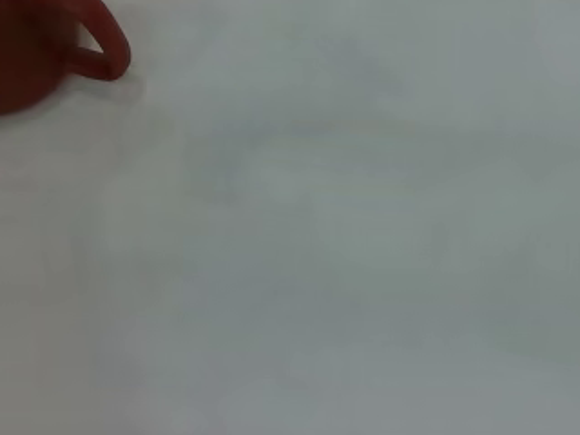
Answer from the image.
What's the camera depth reading for point [67, 142]? No need to be exact. Tell me briefly. 57 cm or so.
Please tell me the depth of point [383, 122] as seen from the camera. No need to be exact. Tell me briefly. Maybe 56 cm.
How far from point [67, 142] is point [444, 303]? No need to be exact. Tell me briefly. 21 cm
Determine whether point [212, 176] is located at a distance greater than 75 cm from the camera. nope
Is point [417, 336] out past 110 cm from the camera? nope
please estimate depth for point [368, 251]
No need to be exact. Tell me briefly. 53 cm or so.
From this vantage point, how far off is point [444, 303]? No need to be exact. Answer in a sentence. The depth is 51 cm.
